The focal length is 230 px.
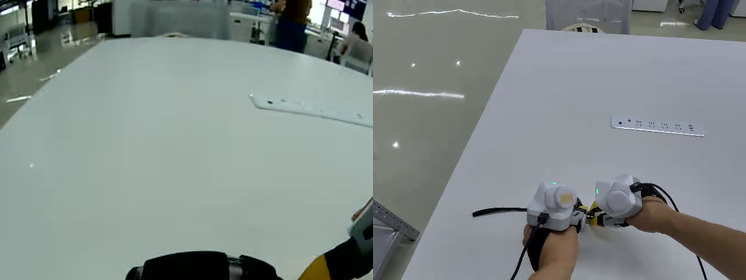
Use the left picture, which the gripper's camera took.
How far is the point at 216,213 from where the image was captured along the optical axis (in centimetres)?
20.3

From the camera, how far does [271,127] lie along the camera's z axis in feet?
1.097

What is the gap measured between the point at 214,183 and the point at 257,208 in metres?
0.051

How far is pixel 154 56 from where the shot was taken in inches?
24.09

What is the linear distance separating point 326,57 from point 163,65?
3405 mm

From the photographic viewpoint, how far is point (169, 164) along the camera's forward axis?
0.255 m

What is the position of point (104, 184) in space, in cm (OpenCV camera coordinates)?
(-8.5, 4.3, 22.8)

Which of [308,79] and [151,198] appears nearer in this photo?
[151,198]

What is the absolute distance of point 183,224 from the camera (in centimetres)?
19.2

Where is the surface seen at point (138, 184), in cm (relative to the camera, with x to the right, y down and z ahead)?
(-4.9, 4.4, 22.9)

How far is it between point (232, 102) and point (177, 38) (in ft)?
1.854

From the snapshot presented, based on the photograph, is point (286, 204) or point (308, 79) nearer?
point (286, 204)

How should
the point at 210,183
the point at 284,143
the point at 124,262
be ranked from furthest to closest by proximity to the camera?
1. the point at 284,143
2. the point at 210,183
3. the point at 124,262

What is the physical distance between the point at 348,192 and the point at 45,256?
1.084 feet

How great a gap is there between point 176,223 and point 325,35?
380.5cm

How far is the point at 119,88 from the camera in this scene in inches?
16.69

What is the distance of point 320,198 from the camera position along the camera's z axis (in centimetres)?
21.9

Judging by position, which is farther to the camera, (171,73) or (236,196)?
(171,73)

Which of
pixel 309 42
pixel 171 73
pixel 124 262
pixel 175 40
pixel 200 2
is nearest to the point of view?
pixel 124 262

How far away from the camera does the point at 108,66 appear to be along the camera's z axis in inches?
21.34

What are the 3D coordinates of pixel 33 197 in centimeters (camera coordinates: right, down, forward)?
(-16.7, 5.2, 20.9)

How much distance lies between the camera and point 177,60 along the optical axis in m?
0.584

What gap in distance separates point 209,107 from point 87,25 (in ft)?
20.012
